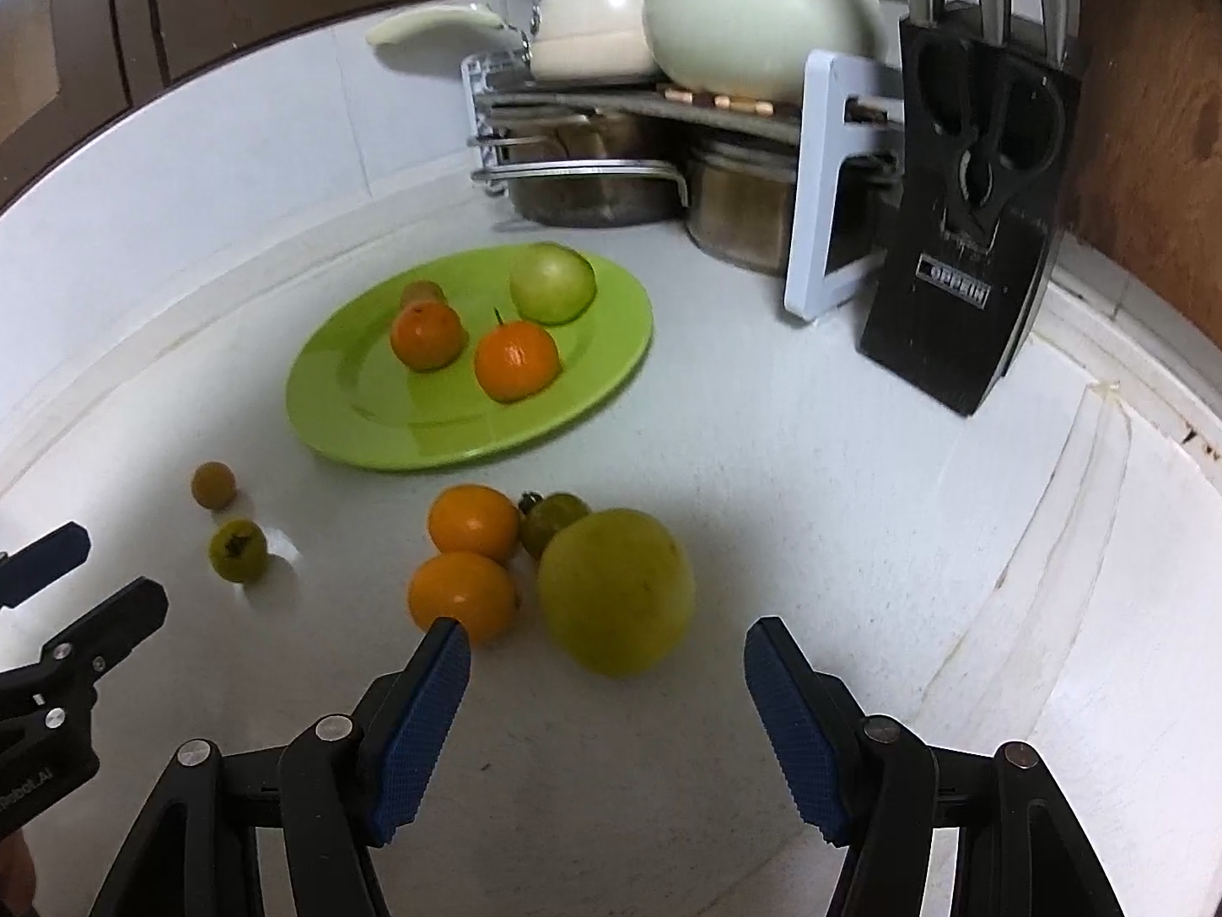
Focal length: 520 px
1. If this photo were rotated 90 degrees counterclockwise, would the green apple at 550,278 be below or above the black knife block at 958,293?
Below.
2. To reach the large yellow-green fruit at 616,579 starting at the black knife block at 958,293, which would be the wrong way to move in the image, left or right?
Right.
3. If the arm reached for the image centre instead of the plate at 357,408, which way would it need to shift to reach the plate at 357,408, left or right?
Left.
